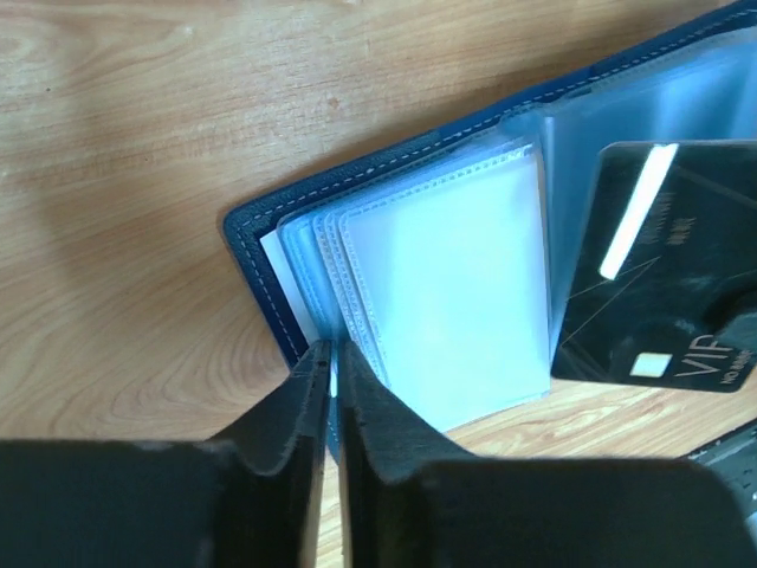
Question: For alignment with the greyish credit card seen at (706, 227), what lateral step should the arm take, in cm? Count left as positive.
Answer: -9.2

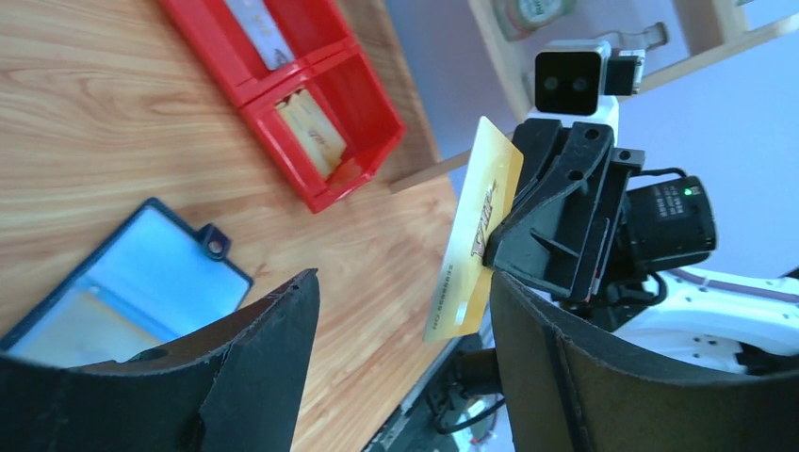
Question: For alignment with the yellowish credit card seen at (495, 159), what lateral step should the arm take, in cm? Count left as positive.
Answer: -3.7

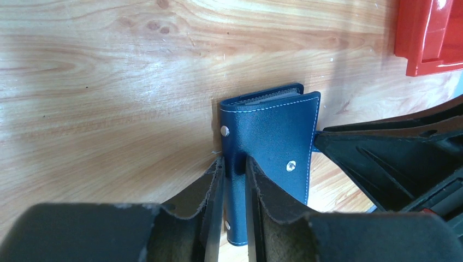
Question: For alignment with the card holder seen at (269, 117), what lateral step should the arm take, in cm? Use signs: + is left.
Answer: -2.2

